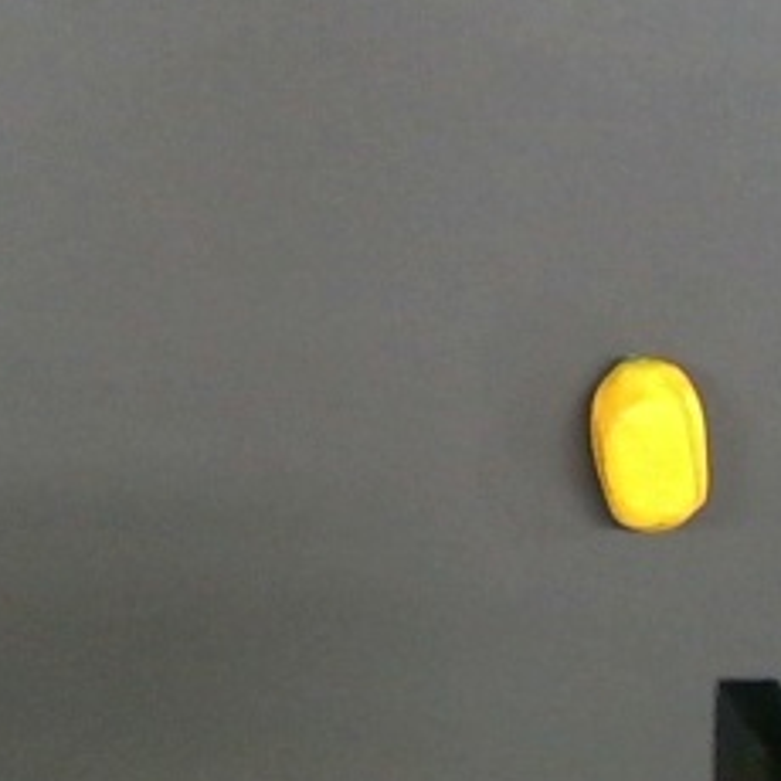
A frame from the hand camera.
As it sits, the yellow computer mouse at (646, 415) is 4 cm tall.
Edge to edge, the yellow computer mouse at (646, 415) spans 5 cm.
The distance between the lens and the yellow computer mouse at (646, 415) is 58 cm.
